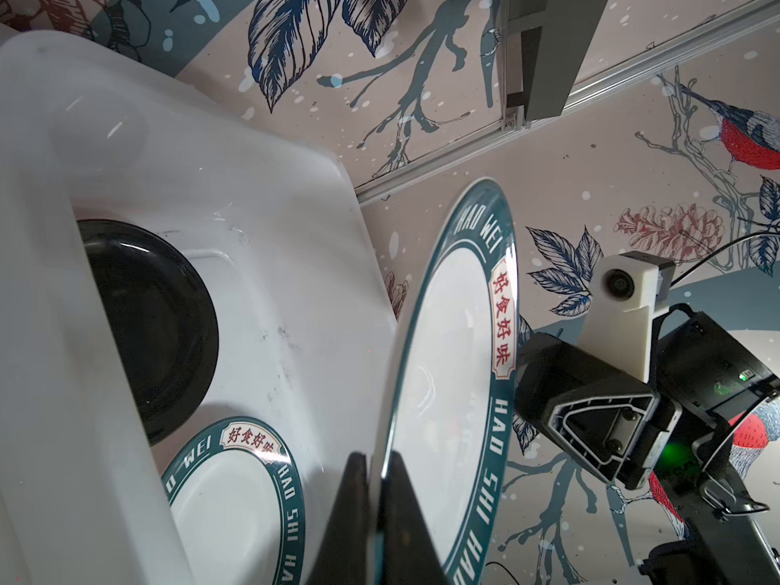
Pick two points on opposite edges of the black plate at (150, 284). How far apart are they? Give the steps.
True size ~ 14.1 cm
Edges: (131, 225), (193, 411)
Apparent size = sqrt((193 - 131)**2 + (411 - 225)**2) = 196 px
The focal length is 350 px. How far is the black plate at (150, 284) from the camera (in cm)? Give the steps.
Depth = focal length * true size / apparent size = 350 * 14.1 / 196 = 25.2 cm
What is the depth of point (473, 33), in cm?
49.2
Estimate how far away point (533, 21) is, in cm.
22.5
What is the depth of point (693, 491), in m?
0.296
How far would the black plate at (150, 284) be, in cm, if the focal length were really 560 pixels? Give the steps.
Depth = focal length * true size / apparent size = 560 * 14.1 / 196 = 40.3 cm
